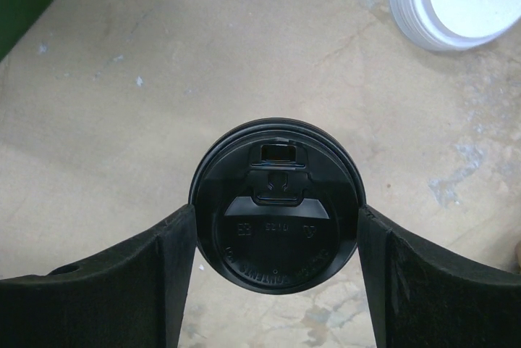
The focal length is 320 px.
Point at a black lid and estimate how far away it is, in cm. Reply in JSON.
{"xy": [278, 190], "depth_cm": 14.4}
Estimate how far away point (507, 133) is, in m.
0.268
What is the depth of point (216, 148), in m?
0.145
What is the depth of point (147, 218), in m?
0.270
